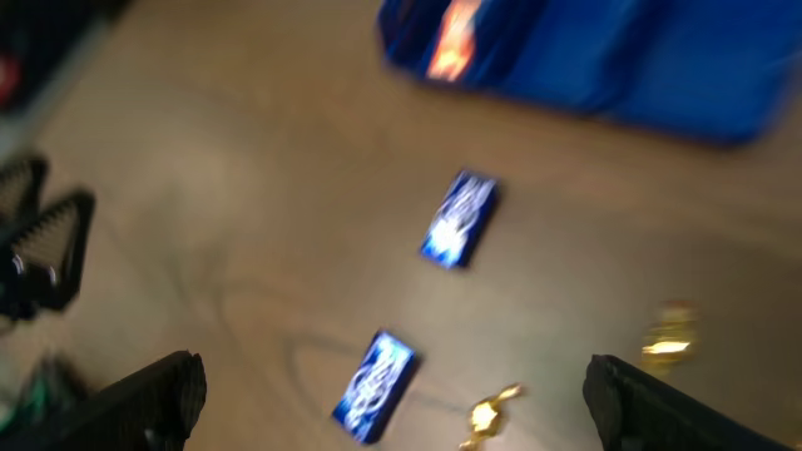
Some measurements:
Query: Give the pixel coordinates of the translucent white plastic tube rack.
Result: I can't spot any translucent white plastic tube rack.
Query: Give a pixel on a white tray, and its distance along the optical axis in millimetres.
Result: I can't find the white tray in this picture.
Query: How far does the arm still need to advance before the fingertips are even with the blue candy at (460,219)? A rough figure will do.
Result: 219 millimeters in the pointing direction.
